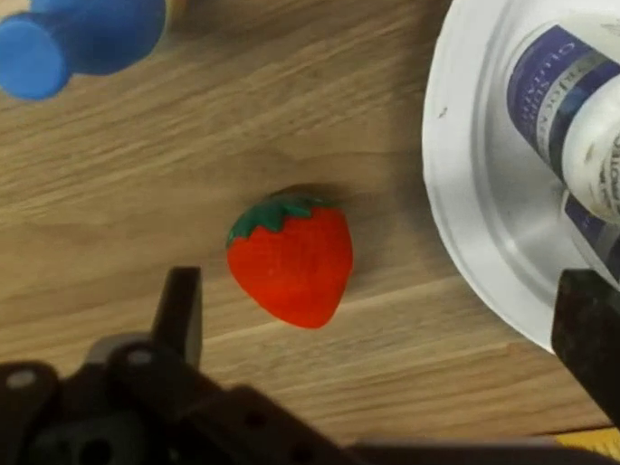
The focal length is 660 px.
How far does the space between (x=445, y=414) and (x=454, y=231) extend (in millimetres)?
109

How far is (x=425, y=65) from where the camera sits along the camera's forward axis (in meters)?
0.234

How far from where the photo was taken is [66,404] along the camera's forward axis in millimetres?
108

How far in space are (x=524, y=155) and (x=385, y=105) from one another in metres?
0.053

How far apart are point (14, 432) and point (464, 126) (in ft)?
0.561

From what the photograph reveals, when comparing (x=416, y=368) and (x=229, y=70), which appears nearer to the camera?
(x=229, y=70)

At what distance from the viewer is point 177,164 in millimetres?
254

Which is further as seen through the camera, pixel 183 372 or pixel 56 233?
pixel 56 233

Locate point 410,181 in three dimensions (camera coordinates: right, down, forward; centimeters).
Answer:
(3.8, -2.0, 25.6)

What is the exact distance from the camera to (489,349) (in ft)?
0.962

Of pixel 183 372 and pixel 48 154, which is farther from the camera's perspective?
pixel 48 154

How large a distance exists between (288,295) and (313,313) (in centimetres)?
1.4

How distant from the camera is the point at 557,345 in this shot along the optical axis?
0.166m

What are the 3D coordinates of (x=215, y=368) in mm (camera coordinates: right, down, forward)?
(-43, 62, 304)

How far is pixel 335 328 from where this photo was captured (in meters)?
0.290

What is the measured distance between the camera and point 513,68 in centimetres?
22.2

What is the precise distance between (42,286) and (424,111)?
0.179m

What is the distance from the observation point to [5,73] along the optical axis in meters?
0.126

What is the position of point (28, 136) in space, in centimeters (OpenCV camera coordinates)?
(-11.0, -3.8, 24.9)

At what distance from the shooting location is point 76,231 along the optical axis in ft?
0.885

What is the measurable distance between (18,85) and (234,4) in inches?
4.48

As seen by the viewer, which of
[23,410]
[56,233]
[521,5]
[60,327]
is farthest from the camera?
[60,327]

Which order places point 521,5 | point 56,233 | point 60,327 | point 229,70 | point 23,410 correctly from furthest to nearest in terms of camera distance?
point 60,327
point 56,233
point 229,70
point 521,5
point 23,410
